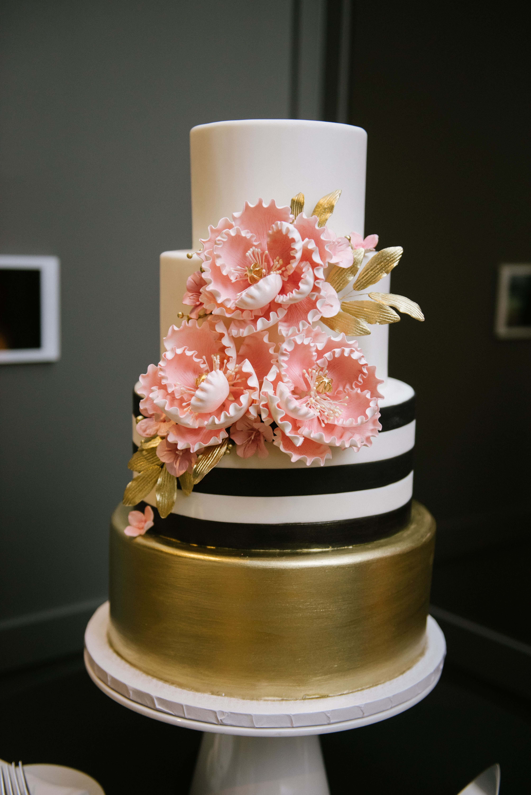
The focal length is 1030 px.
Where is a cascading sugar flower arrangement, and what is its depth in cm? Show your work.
Pixel: (264, 351)
Edge pixels: (130, 532), (352, 234)
Span in the image = √((352 - 130)² + (532 - 234)²) = 372 px
Physical span ≈ 33.5 cm
Depth = focal length × physical span / span in the image = 1030 × 33.5 / 372 = 92.8 cm
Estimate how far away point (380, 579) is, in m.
0.987
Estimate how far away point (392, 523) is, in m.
1.031
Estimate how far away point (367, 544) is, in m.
1.005
